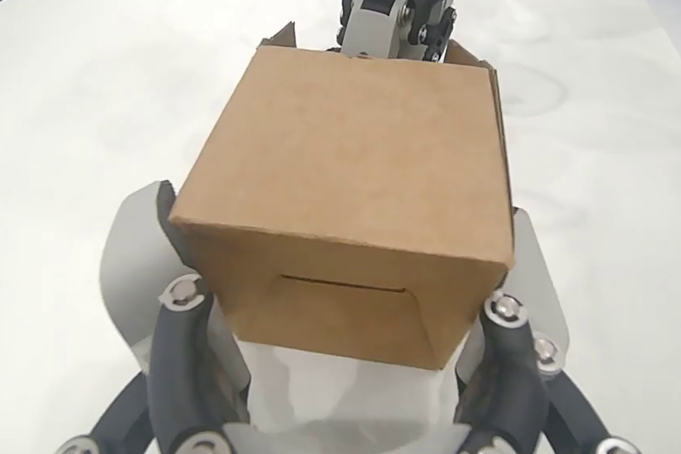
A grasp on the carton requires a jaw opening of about 8.3 centimeters.
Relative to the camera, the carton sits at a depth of 10.0 centimeters.
